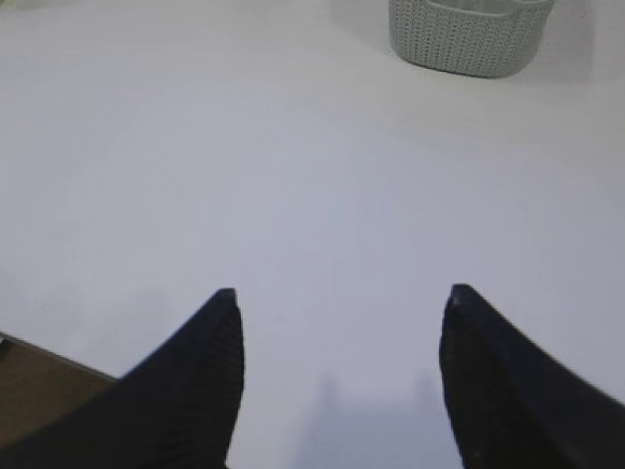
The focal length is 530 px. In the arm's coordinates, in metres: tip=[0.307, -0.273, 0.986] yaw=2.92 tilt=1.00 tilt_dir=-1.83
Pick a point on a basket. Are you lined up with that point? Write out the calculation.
Basket: at (474, 10)
Spot straight below the gripper: (314, 441)
Offset right in the picture ≈ 0.133 m
Offset up in the picture ≈ 0.329 m
Picture right, in the arm's axes = (cos(yaw), sin(yaw)) = (cos(2.92), sin(2.92)) = (-0.976, 0.220)
Picture up, in the arm's axes = (-sin(yaw), cos(yaw)) = (-0.220, -0.976)
Move = offset right × picture right + offset up × picture up = 0.133 × (-0.976, 0.220) + 0.329 × (-0.220, -0.976) = (-0.202, -0.292) m
Goal = tip + move = (0.307, -0.273) + (-0.202, -0.292) = (0.105, -0.565) m
Length of the move = √((-0.202)² + (-0.292)²) = 0.355 m
Lined up (within 0.02 m)? 0.355 ≥ 0.02, so no
